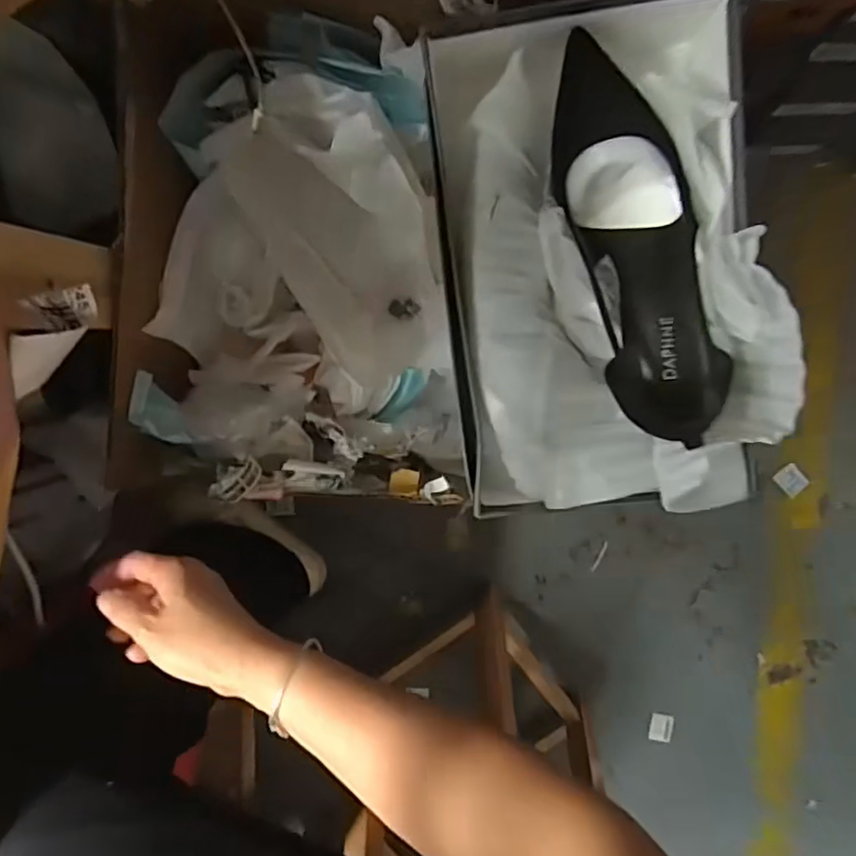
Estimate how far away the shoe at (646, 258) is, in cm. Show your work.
Edge pixels: (572, 27), (694, 449)
True size across the view ≈ 26.4 cm
Apparent size = sqrt((694 - 572)^2 + (449 - 27)^2) = 439 px
Focal length ≈ 610 px
Depth = focal length * true size / apparent size = 610 * 26.4 / 439 = 36.7 cm
